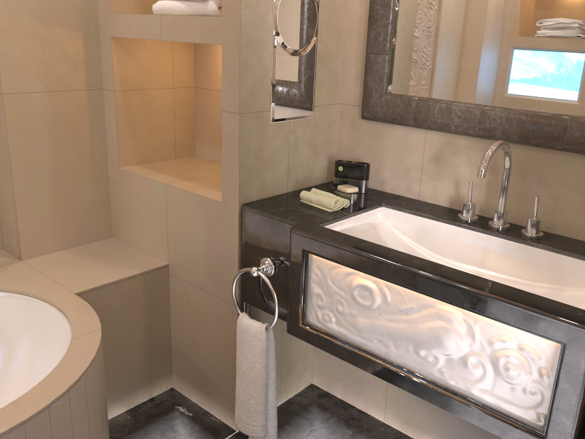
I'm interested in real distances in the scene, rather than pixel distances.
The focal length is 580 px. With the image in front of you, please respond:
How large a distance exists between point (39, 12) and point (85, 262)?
879mm

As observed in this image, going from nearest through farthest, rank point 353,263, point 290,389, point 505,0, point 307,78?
point 353,263 → point 505,0 → point 307,78 → point 290,389

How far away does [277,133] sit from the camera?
1872 millimetres

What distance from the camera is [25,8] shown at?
1.94m

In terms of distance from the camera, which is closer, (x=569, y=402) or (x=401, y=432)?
(x=569, y=402)

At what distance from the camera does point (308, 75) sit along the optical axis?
191 centimetres

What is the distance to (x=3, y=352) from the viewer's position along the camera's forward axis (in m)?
1.91

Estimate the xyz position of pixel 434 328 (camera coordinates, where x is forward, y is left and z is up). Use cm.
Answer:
(139, -34, -26)

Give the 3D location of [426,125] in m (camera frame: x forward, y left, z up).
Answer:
(1.83, -0.43, 0.30)

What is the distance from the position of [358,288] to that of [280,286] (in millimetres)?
321

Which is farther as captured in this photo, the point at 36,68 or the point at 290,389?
the point at 290,389

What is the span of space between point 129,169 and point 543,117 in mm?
1488

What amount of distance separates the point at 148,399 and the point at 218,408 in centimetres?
31

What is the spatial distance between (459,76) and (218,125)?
3.38ft

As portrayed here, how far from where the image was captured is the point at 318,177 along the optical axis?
6.84 ft

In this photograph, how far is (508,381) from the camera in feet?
4.21

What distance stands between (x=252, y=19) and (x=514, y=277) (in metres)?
1.05

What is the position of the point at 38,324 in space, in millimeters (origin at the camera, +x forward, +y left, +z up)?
(1870, 816, -335)

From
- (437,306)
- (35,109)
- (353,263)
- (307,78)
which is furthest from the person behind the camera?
(35,109)

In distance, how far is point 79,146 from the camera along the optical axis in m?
2.19

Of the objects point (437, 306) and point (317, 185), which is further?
point (317, 185)

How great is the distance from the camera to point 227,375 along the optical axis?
2.05 metres

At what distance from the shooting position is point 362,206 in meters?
1.85
